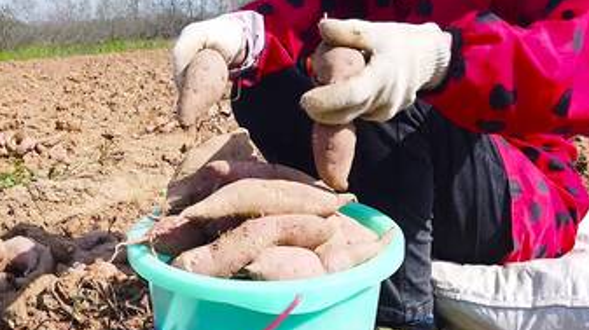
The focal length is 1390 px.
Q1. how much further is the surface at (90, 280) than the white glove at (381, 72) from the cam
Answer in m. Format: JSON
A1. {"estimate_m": 0.42}

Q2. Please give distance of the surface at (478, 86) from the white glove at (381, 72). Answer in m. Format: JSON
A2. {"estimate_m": 0.14}

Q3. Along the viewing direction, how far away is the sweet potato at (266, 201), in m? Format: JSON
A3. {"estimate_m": 1.58}

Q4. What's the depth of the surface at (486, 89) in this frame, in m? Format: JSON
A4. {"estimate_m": 1.59}

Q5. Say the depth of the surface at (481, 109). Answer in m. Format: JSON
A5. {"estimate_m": 1.61}

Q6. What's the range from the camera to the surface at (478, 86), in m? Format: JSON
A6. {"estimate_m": 1.59}

